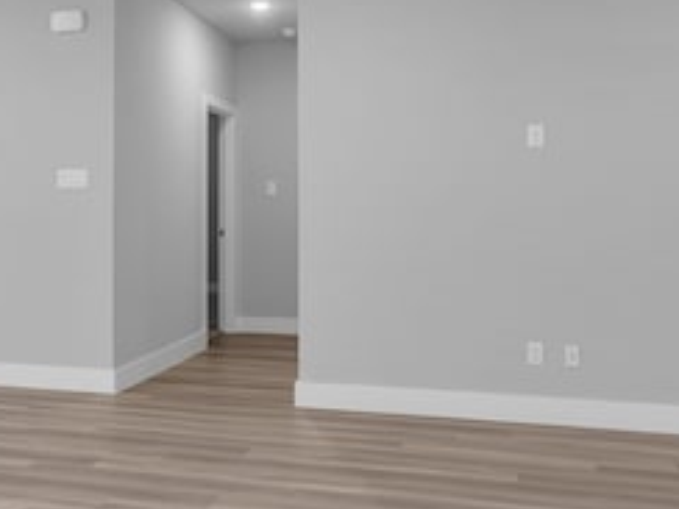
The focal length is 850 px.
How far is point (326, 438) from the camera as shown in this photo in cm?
451

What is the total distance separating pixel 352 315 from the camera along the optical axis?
5.09m

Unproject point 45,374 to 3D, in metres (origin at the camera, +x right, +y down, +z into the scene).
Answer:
(-1.95, 0.79, 5.46)

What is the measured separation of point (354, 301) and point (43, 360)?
212 centimetres

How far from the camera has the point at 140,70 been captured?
573 cm

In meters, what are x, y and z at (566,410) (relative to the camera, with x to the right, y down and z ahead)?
(1.20, 0.84, 4.92)

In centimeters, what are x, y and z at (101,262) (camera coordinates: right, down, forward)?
(-155, 5, 536)

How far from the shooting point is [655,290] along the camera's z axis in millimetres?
4827

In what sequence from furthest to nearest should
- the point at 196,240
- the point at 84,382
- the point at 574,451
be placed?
the point at 196,240
the point at 84,382
the point at 574,451

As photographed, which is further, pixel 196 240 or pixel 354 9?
pixel 196 240

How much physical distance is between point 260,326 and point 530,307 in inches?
156

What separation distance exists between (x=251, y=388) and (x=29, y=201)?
194cm

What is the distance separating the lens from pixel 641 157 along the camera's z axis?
15.8 feet

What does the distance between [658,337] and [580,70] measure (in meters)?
1.50

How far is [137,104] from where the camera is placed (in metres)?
5.69

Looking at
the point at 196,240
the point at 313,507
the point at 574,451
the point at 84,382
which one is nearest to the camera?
the point at 313,507

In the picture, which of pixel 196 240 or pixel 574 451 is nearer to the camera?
pixel 574 451

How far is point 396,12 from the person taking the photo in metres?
4.96

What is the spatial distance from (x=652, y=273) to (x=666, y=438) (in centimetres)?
85

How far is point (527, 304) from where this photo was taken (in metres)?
4.93

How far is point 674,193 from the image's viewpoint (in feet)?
15.7

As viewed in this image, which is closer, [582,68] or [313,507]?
[313,507]

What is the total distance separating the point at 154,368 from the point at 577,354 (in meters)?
2.85
